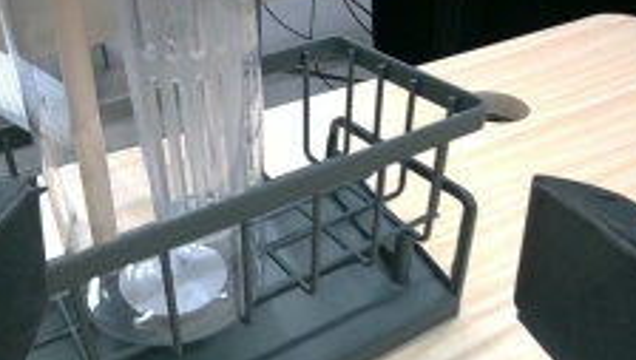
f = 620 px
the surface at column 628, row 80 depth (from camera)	501 mm
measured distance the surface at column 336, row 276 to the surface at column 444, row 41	1392 mm
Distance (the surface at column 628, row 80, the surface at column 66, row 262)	468 mm
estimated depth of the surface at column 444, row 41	1572 mm
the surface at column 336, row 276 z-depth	269 mm
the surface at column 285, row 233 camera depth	264 mm
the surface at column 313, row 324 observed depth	252 mm
